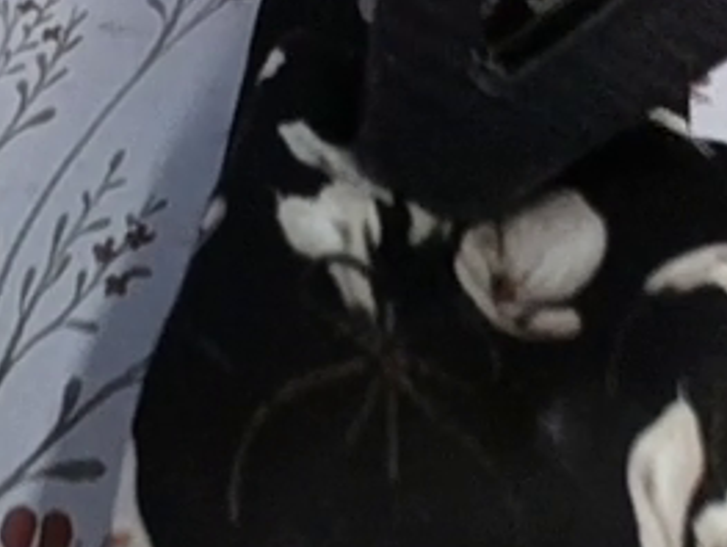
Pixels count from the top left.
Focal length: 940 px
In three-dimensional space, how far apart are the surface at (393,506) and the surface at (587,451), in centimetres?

about 1.6 centimeters

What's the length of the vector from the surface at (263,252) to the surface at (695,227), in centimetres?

about 4.0 centimeters

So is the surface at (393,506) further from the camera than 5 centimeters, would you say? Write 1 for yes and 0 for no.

1

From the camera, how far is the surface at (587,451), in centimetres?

about 7.4 centimeters

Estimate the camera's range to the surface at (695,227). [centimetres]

about 8.5 centimeters

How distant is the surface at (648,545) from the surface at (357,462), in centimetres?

about 2.5 centimeters

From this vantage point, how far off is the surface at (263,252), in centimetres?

about 8.1 centimeters

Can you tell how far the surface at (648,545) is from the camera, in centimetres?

about 7.2 centimeters

